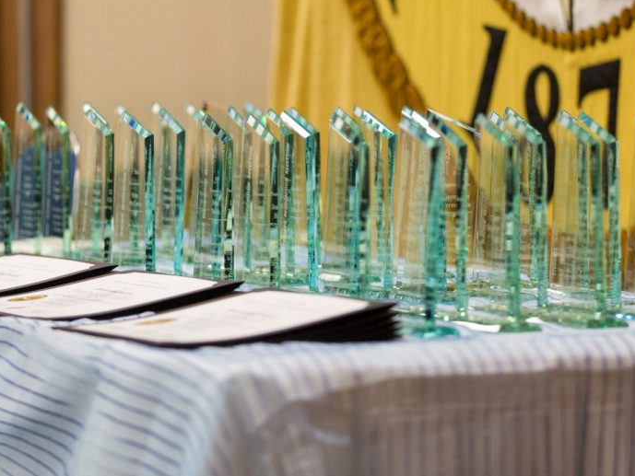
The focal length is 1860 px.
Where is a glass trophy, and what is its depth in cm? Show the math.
Pixel: (420, 226)
Edge pixels: (417, 115), (422, 333)
Apparent span = sqrt((422 - 417)^2 + (333 - 115)^2) = 218 px
Actual span ≈ 21.6 cm
Distance = focal length * actual span / apparent span = 1860 * 21.6 / 218 = 184.3 cm
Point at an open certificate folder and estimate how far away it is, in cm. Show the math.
Pixel: (257, 322)
Edge pixels: (62, 329), (393, 316)
Apparent span = sqrt((393 - 62)^2 + (329 - 316)^2) = 331 px
Actual span ≈ 30.9 cm
Distance = focal length * actual span / apparent span = 1860 * 30.9 / 331 = 173.6 cm
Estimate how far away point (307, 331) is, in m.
1.70
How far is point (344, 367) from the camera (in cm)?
162.4
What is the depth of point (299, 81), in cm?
398.8
